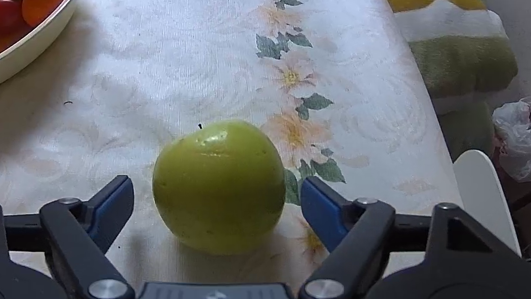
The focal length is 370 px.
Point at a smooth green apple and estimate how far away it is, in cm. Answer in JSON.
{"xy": [218, 186], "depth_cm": 11.2}
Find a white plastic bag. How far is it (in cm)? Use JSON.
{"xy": [526, 137], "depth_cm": 45.5}
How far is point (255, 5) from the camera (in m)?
0.262
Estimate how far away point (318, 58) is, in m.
0.224
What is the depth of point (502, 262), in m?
0.051
